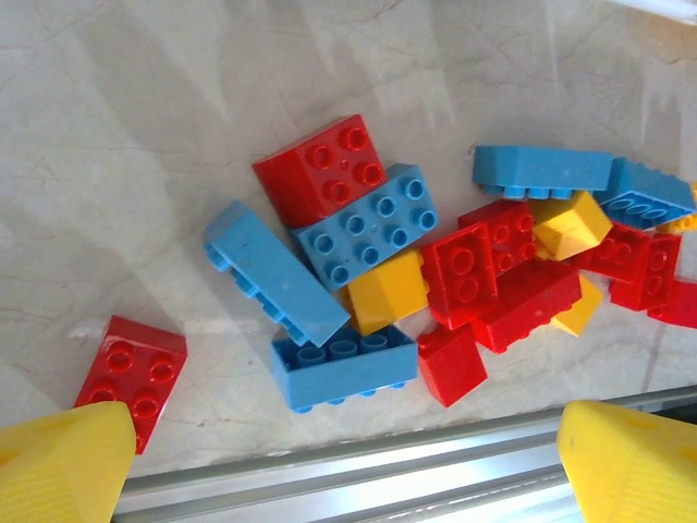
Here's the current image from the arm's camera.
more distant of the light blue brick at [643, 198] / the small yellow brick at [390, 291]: The light blue brick
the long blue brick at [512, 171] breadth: 0.025 m
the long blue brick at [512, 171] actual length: 0.069 m
